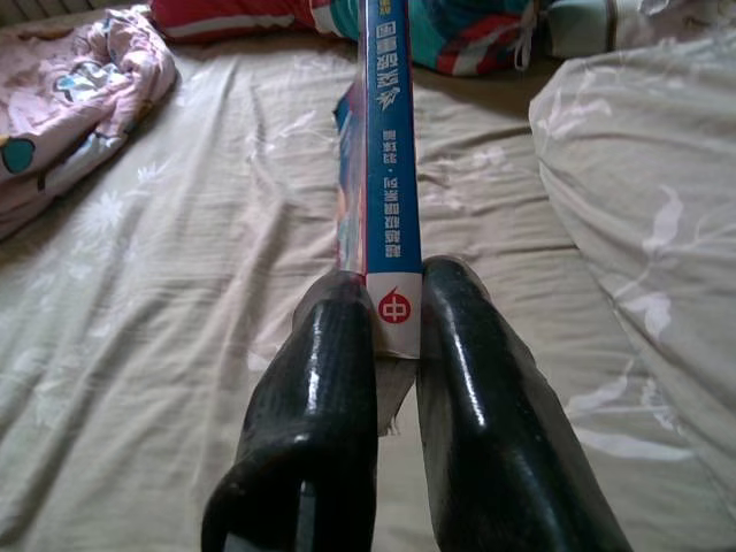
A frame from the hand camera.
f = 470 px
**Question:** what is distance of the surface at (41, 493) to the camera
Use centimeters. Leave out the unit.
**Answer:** 38

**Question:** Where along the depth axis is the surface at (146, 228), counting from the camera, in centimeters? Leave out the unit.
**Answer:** 60

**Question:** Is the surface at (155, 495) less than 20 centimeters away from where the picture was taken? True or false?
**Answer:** false

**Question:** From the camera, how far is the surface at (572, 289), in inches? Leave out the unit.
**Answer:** 17

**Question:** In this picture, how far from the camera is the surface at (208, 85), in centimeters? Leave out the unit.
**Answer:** 84

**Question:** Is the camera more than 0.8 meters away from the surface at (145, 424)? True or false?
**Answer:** false

